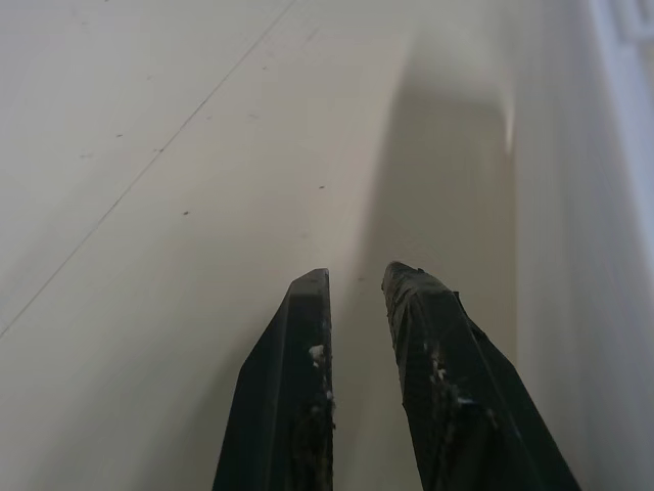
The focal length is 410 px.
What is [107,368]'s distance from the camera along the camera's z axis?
0.384 ft

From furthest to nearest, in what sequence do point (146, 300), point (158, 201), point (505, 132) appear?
point (505, 132) > point (158, 201) > point (146, 300)

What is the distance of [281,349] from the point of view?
6.7cm

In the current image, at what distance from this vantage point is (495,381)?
6.2cm

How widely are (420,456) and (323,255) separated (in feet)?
0.272

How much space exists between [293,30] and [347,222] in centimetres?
13.3

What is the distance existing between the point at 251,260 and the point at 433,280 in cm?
7.5

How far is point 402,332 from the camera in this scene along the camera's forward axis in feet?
0.267

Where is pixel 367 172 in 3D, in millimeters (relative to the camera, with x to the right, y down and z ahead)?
(17, -32, 170)

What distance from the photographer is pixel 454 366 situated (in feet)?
0.209

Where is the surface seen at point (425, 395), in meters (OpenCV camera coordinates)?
(0.017, 0.025, 0.068)

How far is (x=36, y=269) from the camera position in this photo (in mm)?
134

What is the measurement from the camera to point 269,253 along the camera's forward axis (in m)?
0.144

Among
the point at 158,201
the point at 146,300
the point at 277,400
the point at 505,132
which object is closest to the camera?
the point at 277,400

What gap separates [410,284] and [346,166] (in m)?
0.099

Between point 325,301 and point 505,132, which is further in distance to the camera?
point 505,132

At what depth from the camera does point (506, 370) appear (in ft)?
0.213

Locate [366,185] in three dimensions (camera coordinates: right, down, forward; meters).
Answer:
(0.016, -0.026, 0.166)

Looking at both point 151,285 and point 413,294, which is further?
point 151,285

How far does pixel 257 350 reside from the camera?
7.0 centimetres

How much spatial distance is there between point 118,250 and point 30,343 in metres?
0.038

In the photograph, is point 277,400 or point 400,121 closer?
point 277,400

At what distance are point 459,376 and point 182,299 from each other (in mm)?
98
